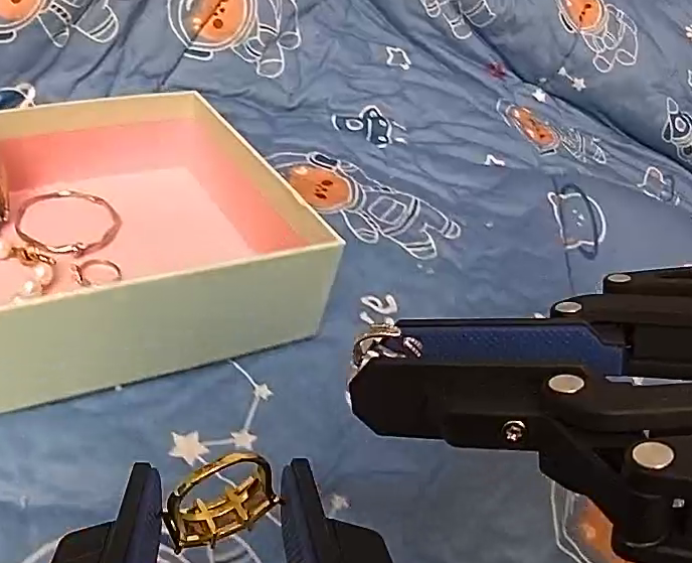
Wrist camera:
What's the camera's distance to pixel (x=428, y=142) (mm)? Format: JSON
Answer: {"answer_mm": 454}
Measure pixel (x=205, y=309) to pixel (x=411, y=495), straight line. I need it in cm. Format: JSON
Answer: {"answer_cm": 9.9}
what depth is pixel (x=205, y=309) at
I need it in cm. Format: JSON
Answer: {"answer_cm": 21.2}
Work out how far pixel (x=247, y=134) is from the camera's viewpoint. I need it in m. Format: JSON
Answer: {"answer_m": 0.390}
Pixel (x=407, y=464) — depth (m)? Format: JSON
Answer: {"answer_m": 0.220}
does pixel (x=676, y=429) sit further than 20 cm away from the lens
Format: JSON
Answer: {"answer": false}
